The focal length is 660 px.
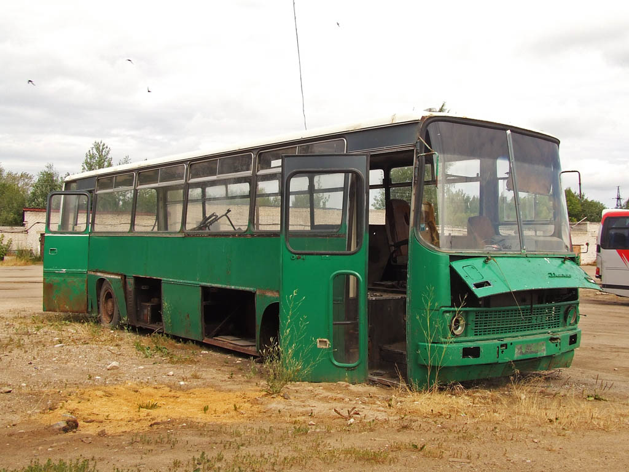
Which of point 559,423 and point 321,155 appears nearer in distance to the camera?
point 559,423

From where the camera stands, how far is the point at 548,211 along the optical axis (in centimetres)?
771

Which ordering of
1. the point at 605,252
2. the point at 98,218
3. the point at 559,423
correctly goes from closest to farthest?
the point at 559,423
the point at 98,218
the point at 605,252

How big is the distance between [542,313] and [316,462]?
3714 mm

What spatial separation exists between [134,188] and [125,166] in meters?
0.71

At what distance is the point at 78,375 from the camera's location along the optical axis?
8.21 meters

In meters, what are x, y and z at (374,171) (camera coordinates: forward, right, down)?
(8.93, 0.81, -0.87)

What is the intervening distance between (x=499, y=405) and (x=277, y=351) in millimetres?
2804

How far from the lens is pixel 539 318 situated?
739 cm

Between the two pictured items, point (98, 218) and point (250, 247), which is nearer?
point (250, 247)

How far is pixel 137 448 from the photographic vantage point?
520 cm

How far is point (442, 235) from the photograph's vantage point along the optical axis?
6.80 metres

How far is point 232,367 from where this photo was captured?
902cm

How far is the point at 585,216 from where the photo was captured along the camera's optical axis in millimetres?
8375

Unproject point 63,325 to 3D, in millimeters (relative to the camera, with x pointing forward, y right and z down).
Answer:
(12750, -4821, 1717)

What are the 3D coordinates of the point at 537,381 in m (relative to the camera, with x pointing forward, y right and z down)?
(8.06, 2.71, 1.77)

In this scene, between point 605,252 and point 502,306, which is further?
point 605,252

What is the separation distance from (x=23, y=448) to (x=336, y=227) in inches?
150

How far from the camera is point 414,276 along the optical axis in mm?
6836

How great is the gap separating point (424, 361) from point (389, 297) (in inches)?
48.4

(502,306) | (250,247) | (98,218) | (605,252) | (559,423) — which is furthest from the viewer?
(605,252)

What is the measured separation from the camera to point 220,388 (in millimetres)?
7562

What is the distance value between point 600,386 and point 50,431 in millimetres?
6064
